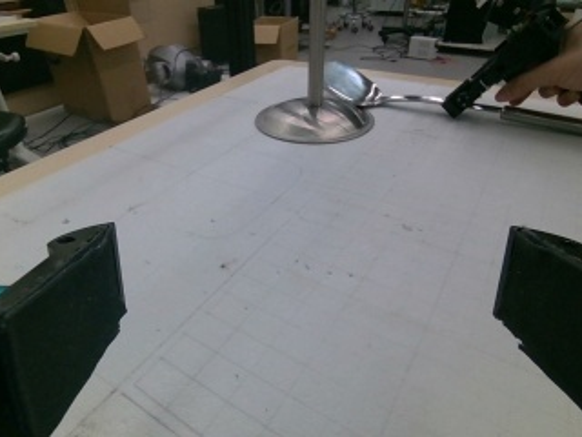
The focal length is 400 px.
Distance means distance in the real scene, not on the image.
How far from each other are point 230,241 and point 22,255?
159 mm

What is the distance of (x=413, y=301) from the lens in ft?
0.837

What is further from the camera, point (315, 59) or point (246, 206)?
point (315, 59)

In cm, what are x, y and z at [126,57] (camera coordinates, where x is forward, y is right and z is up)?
(203.2, -87.1, 85.1)

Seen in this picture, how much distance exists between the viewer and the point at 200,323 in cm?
24.0

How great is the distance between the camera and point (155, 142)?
1.494 ft

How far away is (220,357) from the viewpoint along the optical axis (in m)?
0.220

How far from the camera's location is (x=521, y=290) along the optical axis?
8.7 cm

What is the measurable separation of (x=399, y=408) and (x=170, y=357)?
0.409ft

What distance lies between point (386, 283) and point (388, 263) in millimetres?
20

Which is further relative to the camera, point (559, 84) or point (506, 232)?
point (559, 84)

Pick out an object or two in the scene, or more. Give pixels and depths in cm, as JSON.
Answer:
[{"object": "spoon", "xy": [348, 82], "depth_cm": 55.9}]

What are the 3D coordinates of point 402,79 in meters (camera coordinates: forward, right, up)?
(0.663, 0.184, 0.231)

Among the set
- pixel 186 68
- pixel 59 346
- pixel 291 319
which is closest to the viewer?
pixel 59 346

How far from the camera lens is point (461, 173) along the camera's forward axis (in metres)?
0.390

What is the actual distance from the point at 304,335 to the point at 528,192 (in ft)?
0.849

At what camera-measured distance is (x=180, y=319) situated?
241 millimetres

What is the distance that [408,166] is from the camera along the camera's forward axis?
1.321 feet
